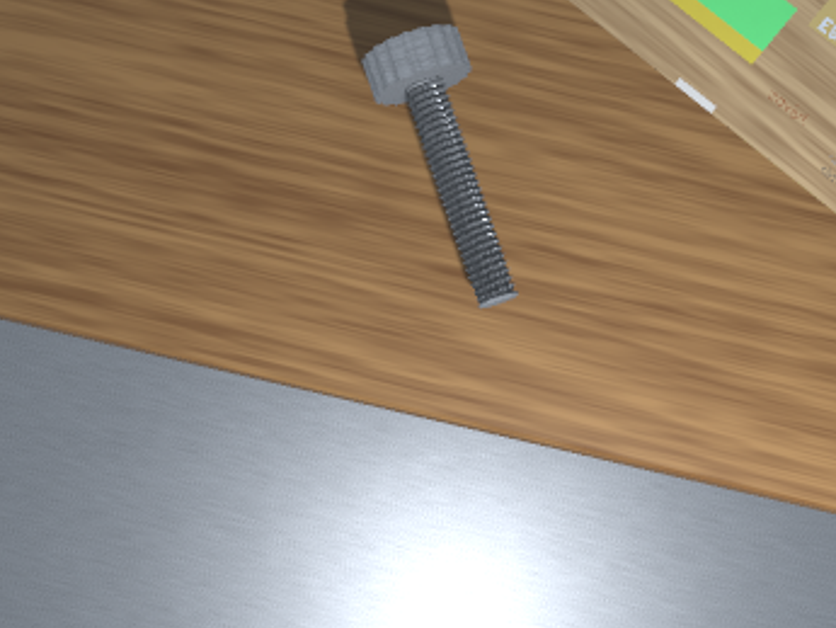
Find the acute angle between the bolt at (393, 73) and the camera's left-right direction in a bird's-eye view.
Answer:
72°
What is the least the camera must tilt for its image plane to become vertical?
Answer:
82°
